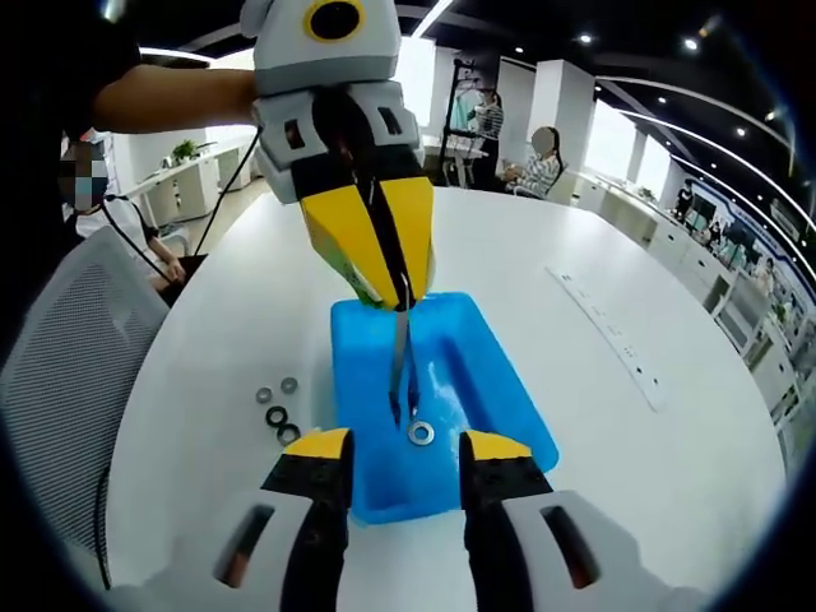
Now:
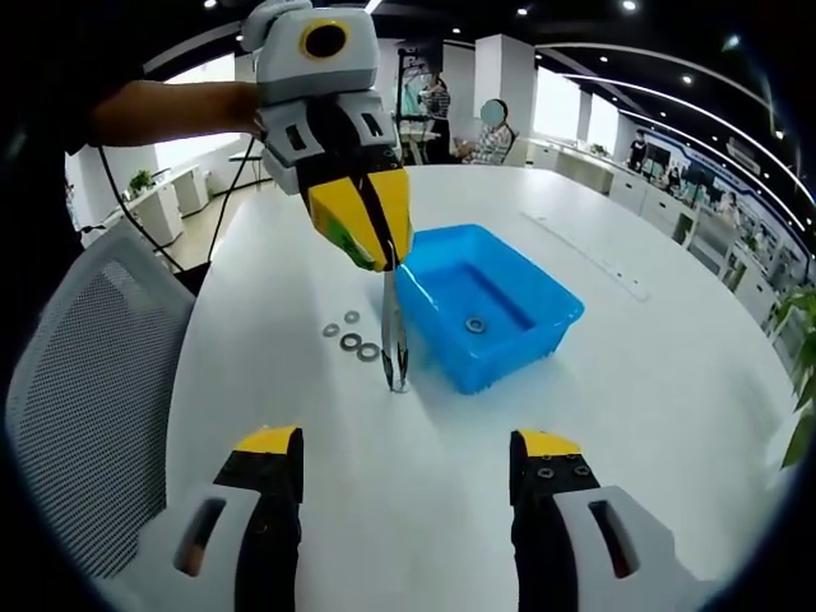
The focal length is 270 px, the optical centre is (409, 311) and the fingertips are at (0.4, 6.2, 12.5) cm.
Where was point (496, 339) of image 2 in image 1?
[441, 459]
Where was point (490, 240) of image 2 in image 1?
[476, 320]
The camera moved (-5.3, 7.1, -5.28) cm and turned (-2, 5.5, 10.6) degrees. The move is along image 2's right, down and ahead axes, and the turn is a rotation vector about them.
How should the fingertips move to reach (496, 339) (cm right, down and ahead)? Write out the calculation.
In image 1: (441, 459)
Lens distortion: too large to triangulate
Estimated depth ≈ 23.3 cm
Right of the camera ≈ 7.8 cm
Down from the camera ≈ 2.5 cm
Offset = (right, down, depth) - fingertips = (7.8, 2.5, 23.3) - (0.4, 6.2, 12.5) = (7.4, -3.7, 10.8) cm
Between the fingers? no
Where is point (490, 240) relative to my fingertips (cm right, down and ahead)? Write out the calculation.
In image 1: (476, 320)
Lens distortion: too large to triangulate
Estimated depth ≈ 28.1 cm
Right of the camera ≈ 8.9 cm
Down from the camera ≈ -7.9 cm
Offset = (right, down, depth) - fingertips = (8.9, -7.9, 28.1) - (0.4, 6.2, 12.5) = (8.5, -14.1, 15.6) cm
Between the fingers? no
